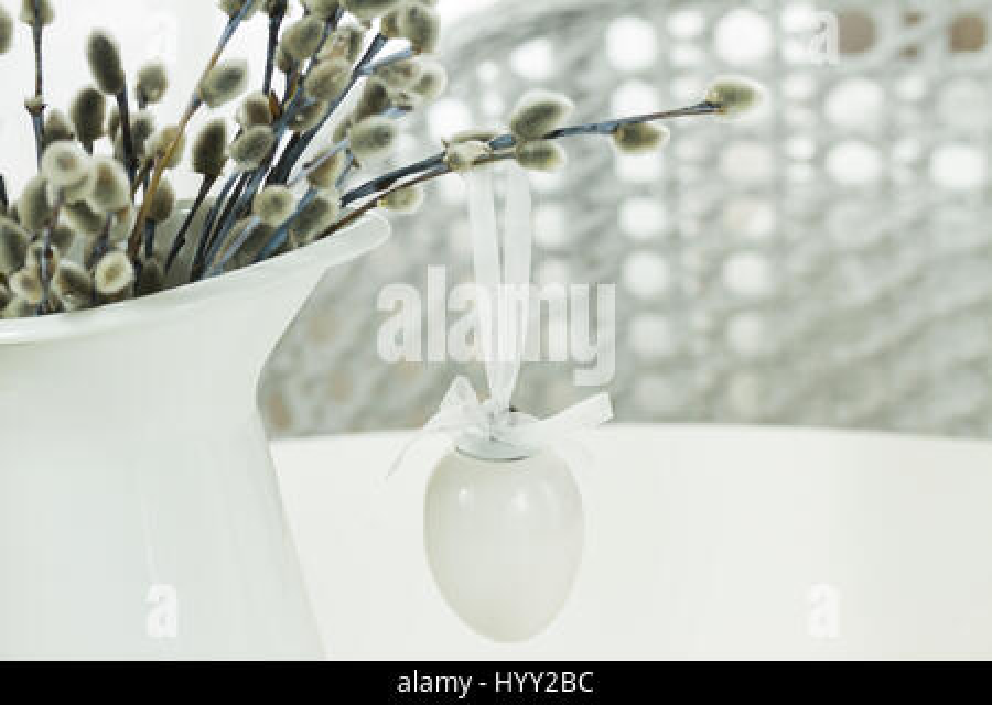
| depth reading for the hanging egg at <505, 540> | 64 centimeters |
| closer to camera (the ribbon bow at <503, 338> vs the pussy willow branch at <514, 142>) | the pussy willow branch |
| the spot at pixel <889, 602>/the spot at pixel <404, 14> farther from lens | the spot at pixel <889, 602> |
